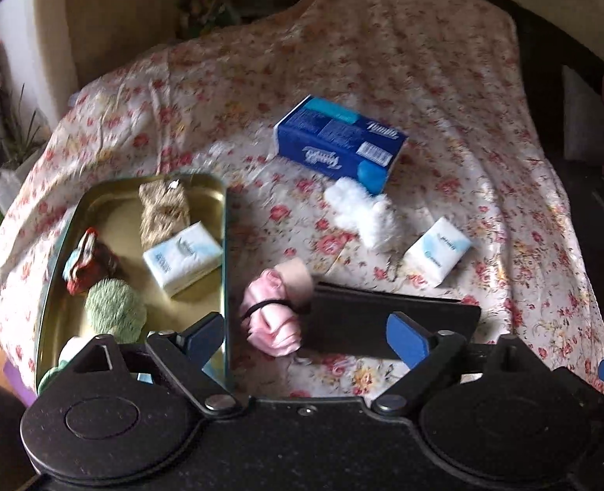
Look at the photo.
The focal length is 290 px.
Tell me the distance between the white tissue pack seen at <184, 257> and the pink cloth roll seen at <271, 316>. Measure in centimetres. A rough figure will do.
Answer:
10 cm
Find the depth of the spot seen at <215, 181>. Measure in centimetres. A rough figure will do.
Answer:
33 cm
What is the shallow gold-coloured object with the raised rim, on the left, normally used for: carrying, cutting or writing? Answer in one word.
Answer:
Carrying
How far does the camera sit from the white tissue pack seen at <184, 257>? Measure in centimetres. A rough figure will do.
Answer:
26 cm
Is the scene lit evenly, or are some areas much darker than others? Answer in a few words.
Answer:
Unevenly, with some darker areas
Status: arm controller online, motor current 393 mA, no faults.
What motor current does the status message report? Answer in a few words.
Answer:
393 mA
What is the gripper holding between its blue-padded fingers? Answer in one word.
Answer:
Nothing
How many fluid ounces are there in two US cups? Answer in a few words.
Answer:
16 fluid ounces
